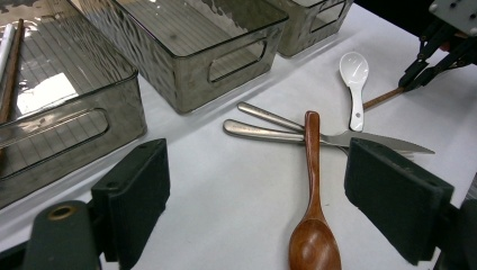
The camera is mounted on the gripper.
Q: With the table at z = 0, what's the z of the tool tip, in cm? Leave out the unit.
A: 11.7
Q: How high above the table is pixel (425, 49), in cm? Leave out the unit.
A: 5.8
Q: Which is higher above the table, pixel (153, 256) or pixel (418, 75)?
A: pixel (418, 75)
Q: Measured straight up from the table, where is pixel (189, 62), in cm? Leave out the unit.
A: 7.0
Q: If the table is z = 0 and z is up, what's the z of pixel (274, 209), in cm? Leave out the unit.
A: 0.0
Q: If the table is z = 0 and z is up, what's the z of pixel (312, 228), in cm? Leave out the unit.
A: 1.8
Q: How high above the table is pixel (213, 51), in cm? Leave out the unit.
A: 7.3
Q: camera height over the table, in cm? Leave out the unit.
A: 21.1
